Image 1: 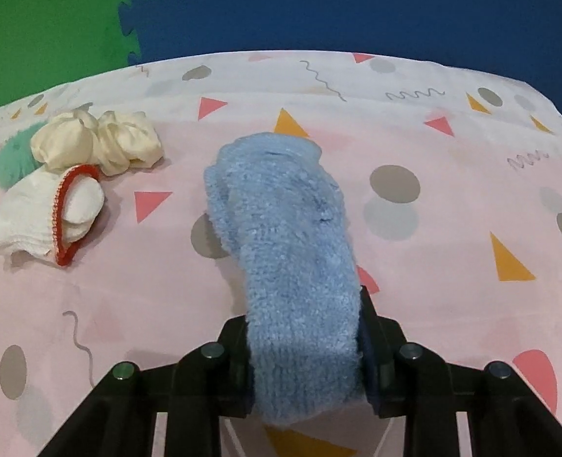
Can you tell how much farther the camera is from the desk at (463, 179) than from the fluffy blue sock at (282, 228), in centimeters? 7.6
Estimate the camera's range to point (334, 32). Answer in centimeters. 27.9
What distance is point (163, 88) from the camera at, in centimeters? 25.7
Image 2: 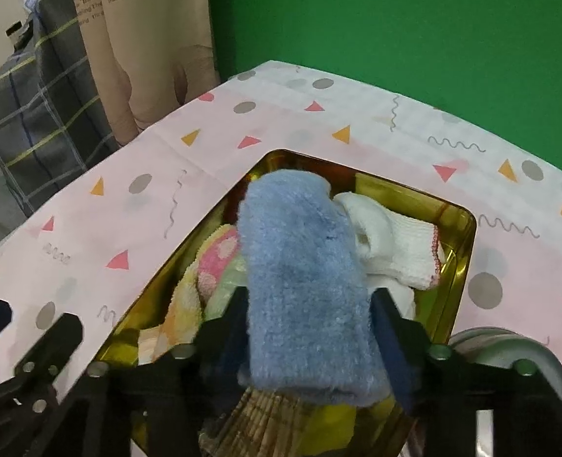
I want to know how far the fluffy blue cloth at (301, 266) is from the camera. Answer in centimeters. 11.0
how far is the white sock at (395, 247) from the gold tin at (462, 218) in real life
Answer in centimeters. 6.1
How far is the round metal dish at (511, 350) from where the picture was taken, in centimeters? 12.7
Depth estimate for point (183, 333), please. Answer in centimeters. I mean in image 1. 12.1
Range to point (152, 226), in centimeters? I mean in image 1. 15.8
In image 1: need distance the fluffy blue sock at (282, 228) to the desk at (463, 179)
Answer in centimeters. 14.3
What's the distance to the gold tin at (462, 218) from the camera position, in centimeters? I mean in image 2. 18.5
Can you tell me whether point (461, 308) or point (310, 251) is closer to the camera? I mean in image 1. point (310, 251)
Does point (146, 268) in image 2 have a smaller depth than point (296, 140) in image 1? no
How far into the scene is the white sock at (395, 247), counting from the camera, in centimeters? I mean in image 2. 17.6
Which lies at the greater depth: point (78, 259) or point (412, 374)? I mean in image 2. point (78, 259)
